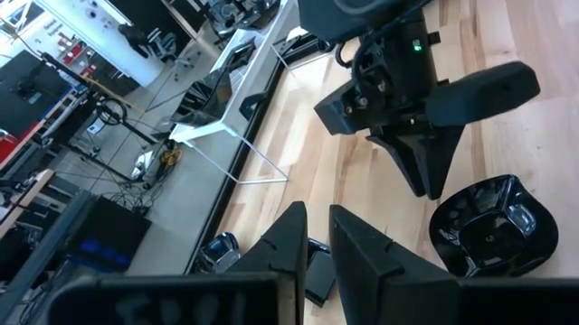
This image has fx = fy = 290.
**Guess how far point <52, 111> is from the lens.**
I'd estimate 9.0 ft.

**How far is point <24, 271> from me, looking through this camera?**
7.2 ft, roughly.

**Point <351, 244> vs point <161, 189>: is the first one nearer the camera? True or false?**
true

